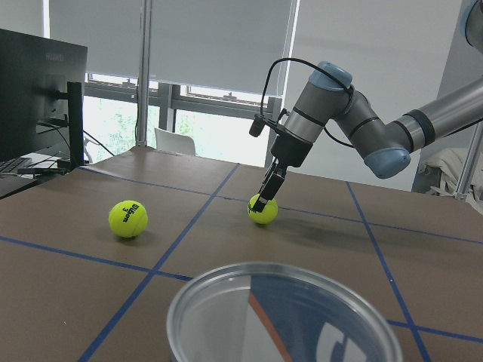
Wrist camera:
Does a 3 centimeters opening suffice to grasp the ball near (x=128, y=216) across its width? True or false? False.
